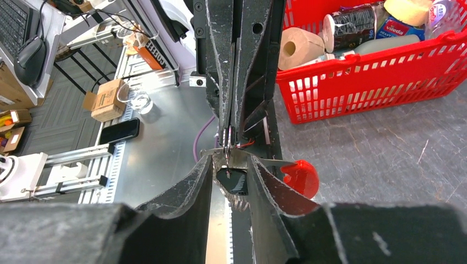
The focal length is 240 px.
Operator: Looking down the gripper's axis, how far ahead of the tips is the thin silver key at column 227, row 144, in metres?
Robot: 0.007 m
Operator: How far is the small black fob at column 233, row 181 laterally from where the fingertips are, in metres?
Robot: 0.003 m to the right
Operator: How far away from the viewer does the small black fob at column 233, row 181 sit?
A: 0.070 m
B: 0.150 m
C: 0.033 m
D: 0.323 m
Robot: B
